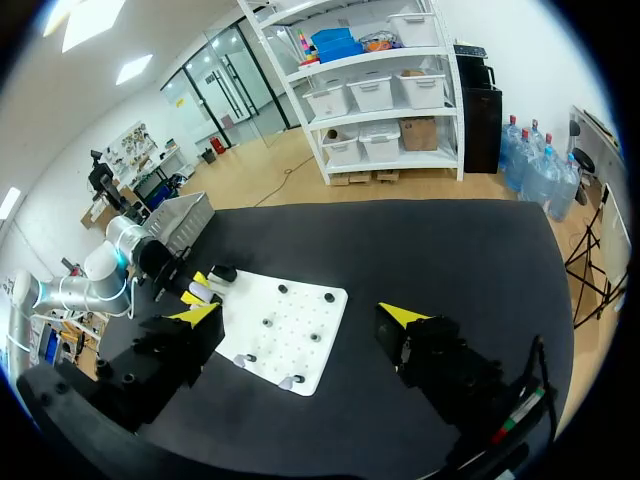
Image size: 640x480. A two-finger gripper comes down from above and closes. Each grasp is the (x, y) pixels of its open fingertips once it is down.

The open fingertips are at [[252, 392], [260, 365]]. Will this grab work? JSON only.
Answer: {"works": false, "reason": "slips"}

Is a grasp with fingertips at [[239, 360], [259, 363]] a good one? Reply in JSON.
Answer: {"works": true}

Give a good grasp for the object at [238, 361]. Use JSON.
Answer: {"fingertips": [[245, 375], [253, 348]]}

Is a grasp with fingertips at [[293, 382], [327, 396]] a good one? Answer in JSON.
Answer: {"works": false, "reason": "finger_hits_object"}

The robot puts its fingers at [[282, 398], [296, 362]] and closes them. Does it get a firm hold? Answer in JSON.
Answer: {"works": true}

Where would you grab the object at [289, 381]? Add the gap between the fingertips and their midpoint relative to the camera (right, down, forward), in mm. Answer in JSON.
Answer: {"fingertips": [[292, 398], [297, 367]], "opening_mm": 44, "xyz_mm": [-15, 186, 215]}

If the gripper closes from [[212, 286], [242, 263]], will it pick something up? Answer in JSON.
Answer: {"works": false, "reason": "blocked"}

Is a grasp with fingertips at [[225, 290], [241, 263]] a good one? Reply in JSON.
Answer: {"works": true}

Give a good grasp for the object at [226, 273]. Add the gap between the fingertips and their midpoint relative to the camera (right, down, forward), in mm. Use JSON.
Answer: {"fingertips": [[225, 290], [238, 263]], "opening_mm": 61, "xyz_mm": [-144, 83, 383]}

